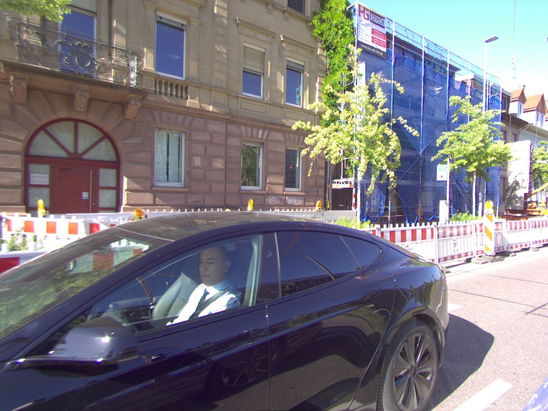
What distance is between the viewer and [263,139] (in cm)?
1383

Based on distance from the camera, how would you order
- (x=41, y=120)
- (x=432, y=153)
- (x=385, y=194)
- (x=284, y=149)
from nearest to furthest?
1. (x=41, y=120)
2. (x=385, y=194)
3. (x=284, y=149)
4. (x=432, y=153)

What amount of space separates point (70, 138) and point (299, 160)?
8.79m

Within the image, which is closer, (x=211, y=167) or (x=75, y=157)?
(x=75, y=157)

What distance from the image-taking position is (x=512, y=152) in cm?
1650

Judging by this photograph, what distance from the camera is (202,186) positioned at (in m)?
12.3

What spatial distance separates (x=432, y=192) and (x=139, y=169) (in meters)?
17.9

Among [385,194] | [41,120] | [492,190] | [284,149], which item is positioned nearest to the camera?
[41,120]

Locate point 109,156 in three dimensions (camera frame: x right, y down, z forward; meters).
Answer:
(-5.32, -1.54, 11.30)

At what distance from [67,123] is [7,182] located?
7.88 ft

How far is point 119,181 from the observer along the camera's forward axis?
1143 cm

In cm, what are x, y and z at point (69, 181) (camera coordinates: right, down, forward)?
(-621, -71, 1070)

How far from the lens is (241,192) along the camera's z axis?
13267 millimetres

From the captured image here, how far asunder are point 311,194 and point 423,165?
22.2 ft

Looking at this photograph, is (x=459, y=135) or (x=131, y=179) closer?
(x=131, y=179)

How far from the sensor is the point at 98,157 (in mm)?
11117

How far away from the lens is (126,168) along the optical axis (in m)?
10.9

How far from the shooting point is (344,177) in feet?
49.9

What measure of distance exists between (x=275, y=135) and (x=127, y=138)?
18.7 feet

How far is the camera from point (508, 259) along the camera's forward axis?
9.12 metres

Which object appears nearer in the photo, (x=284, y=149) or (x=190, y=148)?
(x=190, y=148)

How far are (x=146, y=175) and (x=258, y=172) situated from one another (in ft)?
15.3

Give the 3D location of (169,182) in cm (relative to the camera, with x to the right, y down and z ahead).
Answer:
(-359, -76, 1189)
